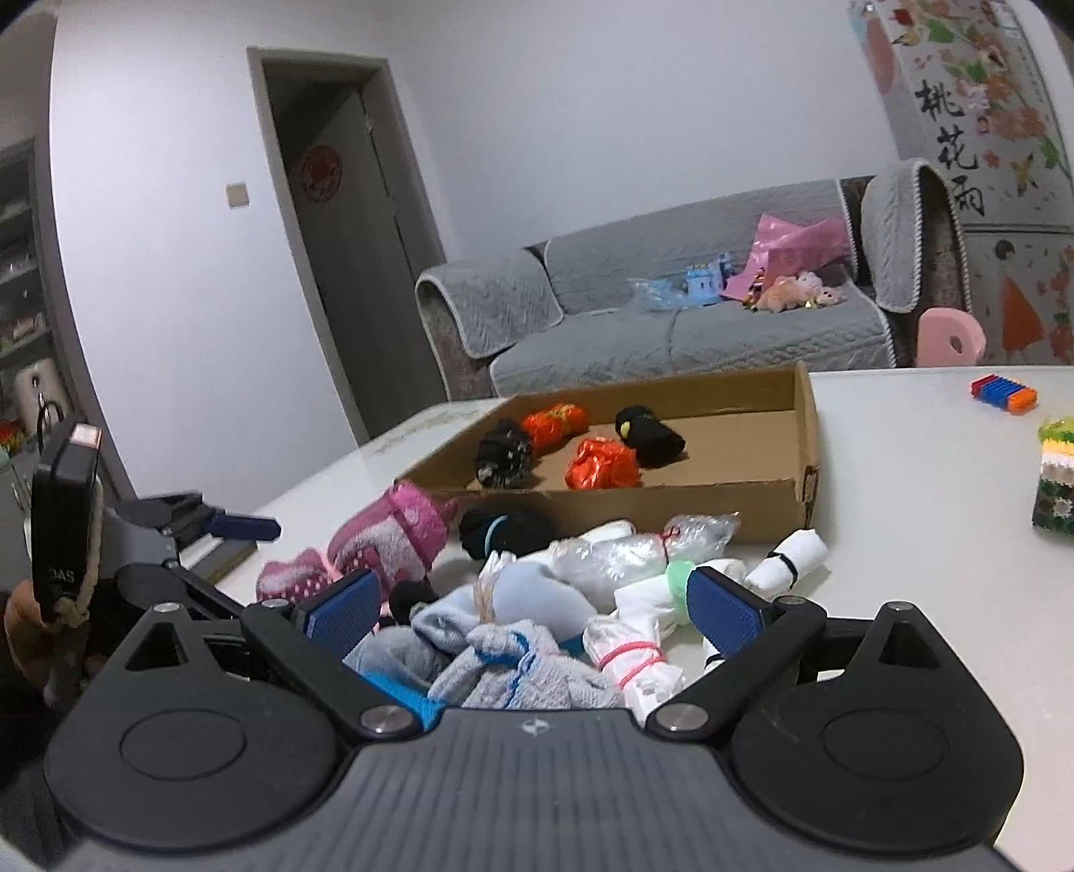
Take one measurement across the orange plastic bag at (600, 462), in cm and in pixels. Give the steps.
Actual size ≈ 5.1 cm
Edge pixels: (571, 463), (636, 462)
Size in pixels = √((636 - 571)² + (463 - 462)²) = 65 px
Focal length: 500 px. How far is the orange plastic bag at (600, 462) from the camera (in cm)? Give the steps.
Depth = focal length · actual size / size in pixels = 500 · 5.1 / 65 = 39.2 cm
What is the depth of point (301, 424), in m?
1.64
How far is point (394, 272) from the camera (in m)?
2.32
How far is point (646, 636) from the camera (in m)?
0.21
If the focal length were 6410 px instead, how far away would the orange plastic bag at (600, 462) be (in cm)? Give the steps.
Depth = focal length · actual size / size in pixels = 6410 · 5.1 / 65 = 502.9 cm
